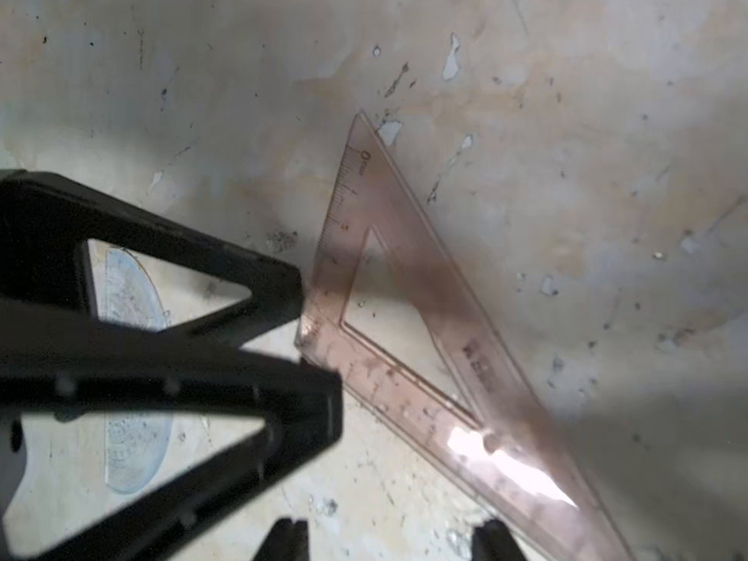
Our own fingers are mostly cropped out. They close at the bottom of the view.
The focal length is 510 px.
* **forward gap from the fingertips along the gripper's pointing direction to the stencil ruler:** 31 mm
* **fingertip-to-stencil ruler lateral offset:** right 27 mm
